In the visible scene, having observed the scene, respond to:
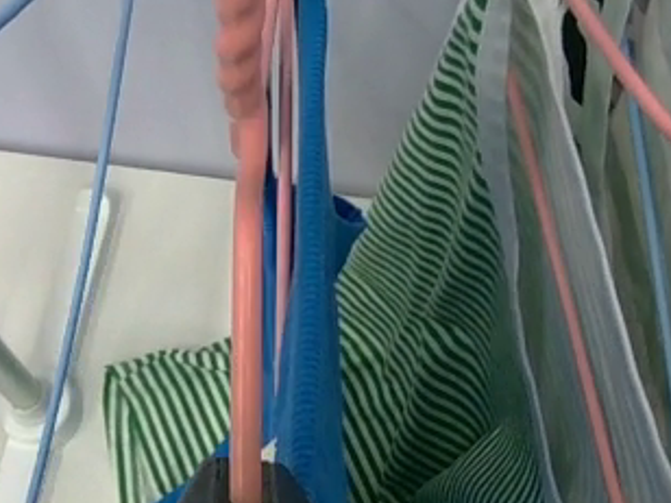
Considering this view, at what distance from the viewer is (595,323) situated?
29.3 cm

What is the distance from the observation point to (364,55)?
56.7 centimetres

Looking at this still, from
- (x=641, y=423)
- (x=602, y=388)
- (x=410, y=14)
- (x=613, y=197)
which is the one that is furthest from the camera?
(x=410, y=14)

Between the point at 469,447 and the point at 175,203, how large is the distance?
0.324 metres

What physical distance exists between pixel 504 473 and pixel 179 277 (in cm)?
34.7

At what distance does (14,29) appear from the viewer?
1.953ft

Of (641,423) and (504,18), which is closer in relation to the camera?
(641,423)

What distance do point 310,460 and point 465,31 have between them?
242 mm

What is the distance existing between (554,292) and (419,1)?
0.249m

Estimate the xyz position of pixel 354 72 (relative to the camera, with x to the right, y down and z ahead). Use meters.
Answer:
(0.011, -0.116, 0.584)

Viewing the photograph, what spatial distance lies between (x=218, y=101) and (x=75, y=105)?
0.398 feet

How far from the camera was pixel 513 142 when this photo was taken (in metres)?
0.356

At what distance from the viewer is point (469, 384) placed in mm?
500

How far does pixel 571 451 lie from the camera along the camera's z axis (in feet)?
1.039

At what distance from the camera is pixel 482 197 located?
0.388 metres

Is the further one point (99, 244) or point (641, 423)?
point (99, 244)

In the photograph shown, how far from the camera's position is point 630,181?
0.355 meters

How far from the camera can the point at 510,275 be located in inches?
14.82

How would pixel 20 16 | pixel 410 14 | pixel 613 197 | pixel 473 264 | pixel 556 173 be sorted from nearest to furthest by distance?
1. pixel 556 173
2. pixel 613 197
3. pixel 473 264
4. pixel 410 14
5. pixel 20 16

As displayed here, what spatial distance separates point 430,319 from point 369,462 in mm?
137

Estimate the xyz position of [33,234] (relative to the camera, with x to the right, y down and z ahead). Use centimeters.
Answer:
(-24.9, -1.5, 69.1)

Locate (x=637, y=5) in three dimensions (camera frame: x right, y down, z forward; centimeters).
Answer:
(11.1, -9.0, 34.1)

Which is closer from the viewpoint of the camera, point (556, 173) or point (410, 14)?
point (556, 173)
